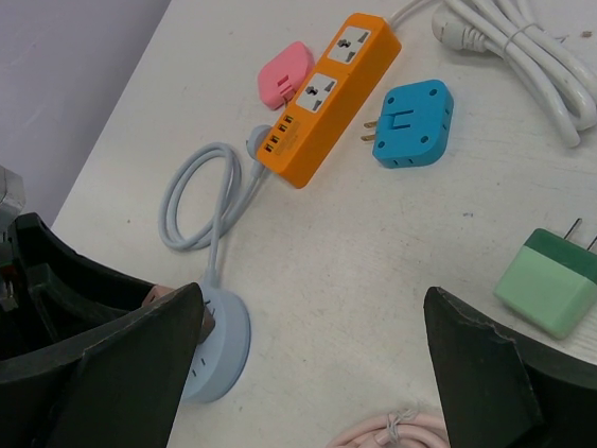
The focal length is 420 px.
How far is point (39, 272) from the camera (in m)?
0.229
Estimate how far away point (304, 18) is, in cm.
46.8
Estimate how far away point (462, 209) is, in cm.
28.1
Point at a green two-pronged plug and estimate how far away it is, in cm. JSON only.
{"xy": [555, 278], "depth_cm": 21.0}
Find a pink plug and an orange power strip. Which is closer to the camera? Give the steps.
Pink plug: at (283, 74), depth ~ 42.7 cm
Orange power strip: at (354, 63), depth ~ 34.6 cm
Comparison: 34.6 < 42.7
Closer to the camera: orange power strip
